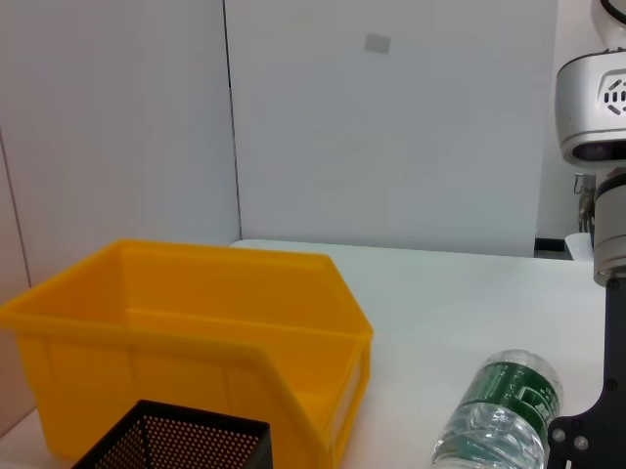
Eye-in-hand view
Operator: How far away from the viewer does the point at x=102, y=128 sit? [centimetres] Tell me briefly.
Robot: Looks like 53.9 centimeters.
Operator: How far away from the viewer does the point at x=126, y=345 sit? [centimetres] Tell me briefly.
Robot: Looks like 35.7 centimeters.
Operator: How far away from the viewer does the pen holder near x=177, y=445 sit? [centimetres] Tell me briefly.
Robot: Looks like 29.9 centimeters.
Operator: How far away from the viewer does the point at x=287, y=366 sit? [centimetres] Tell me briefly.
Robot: Looks like 47.5 centimeters.
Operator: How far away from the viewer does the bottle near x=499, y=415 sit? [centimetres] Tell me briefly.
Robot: Looks like 36.4 centimeters.
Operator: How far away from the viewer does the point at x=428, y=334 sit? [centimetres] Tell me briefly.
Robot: Looks like 57.3 centimeters.
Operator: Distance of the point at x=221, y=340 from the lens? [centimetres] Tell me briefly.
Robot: Roughly 33.8 centimeters from the viewpoint.
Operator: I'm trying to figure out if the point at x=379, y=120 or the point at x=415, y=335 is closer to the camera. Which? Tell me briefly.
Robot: The point at x=415, y=335 is closer to the camera.
